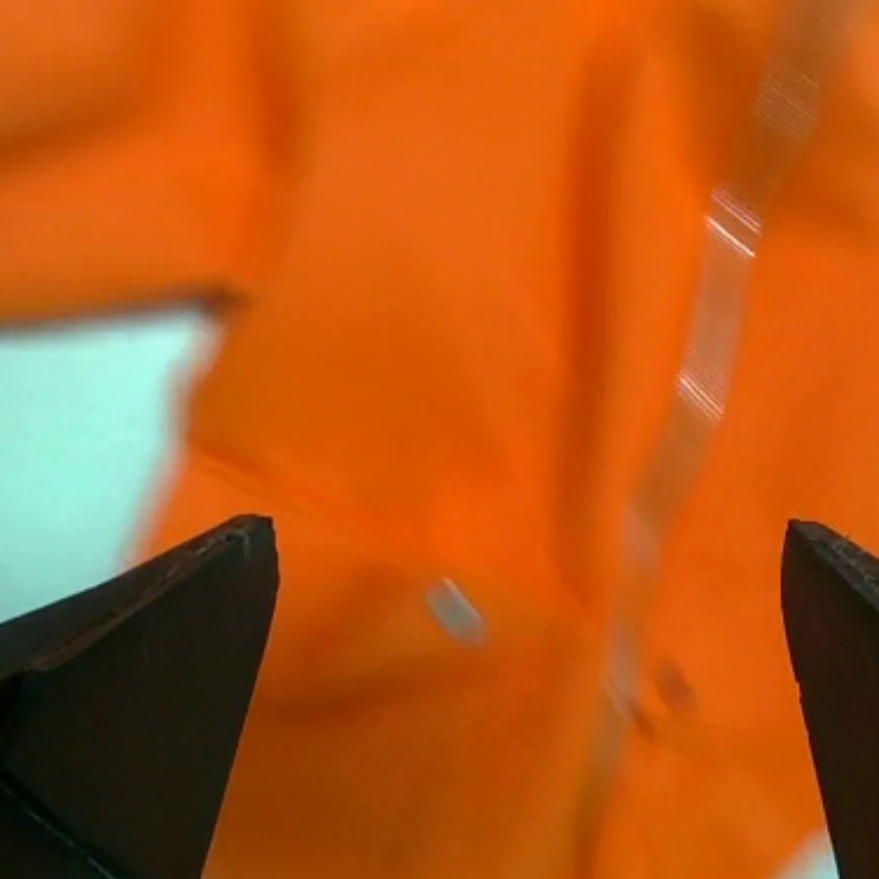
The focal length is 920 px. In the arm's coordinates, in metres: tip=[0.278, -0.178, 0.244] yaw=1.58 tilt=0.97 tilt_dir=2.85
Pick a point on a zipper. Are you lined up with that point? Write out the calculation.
Zipper: pixel (728, 326)
Where the gripper would land if it went straight down: (320, 496)
Error right in the picture ≈ 0.165 m
Error up in the picture ≈ 0.072 m
Picture right, in the arm's axes = (cos(yaw), sin(yaw)) = (cos(1.58), sin(1.58)) = (-0.009, 1.000)
Picture up, in the arm's axes = (-sin(yaw), cos(yaw)) = (-1.000, -0.009)
Move = error right × picture right + error up × picture up = 0.165 × (-0.009, 1.000) + 0.072 × (-1.000, -0.009) = (-0.073, 0.164) m
New position = tip + move = (0.278, -0.178) + (-0.073, 0.164) = (0.205, -0.014) m
Distance to move = √((-0.073)² + 0.164²) = 0.180 m
Lined up (within 0.02 m)? 0.180 ≥ 0.02, so no
